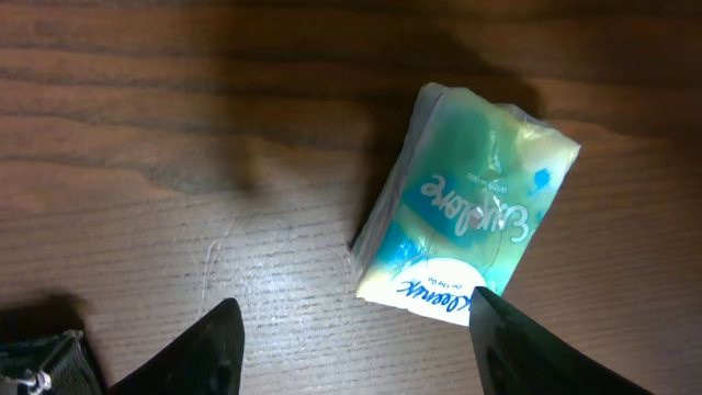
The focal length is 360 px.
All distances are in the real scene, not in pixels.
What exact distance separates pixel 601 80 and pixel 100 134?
0.611 ft

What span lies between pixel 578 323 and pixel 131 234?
0.20 meters

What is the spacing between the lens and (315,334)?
150mm

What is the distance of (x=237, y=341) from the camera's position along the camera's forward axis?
93mm

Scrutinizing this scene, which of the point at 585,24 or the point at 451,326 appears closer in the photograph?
the point at 585,24

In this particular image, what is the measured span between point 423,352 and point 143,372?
128 mm

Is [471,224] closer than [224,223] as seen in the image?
Yes

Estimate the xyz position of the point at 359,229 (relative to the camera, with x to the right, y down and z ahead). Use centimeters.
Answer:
(0.5, 1.3, 14.1)

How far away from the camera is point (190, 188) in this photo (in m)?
0.13

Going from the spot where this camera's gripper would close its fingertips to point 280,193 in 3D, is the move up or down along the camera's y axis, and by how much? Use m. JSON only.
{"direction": "up", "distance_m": 0.036}

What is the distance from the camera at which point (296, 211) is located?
13.5 cm

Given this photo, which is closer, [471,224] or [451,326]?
[471,224]

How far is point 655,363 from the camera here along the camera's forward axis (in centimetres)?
18.1

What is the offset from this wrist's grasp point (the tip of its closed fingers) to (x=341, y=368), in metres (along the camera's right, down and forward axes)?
(-0.002, 0.041, 0.062)

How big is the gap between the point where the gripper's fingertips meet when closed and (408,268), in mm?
29

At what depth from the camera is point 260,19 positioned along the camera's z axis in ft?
0.39

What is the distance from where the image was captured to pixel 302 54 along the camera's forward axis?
0.399ft

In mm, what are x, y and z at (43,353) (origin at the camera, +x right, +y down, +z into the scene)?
(-105, 54, 121)

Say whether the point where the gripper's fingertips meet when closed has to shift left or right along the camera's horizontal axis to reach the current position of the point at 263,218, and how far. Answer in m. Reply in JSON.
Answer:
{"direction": "left", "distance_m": 0.032}

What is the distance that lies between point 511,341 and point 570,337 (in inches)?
4.97

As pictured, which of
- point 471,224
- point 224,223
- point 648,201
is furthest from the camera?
point 648,201

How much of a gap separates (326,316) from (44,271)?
4.19 inches

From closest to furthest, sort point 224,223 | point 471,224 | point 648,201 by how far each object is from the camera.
point 471,224 < point 224,223 < point 648,201

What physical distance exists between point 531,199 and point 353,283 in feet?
0.24

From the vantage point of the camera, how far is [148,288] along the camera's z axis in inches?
5.34

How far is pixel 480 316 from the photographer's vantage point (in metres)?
0.09

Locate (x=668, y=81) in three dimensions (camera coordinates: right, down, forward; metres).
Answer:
(0.129, -0.046, 0.142)
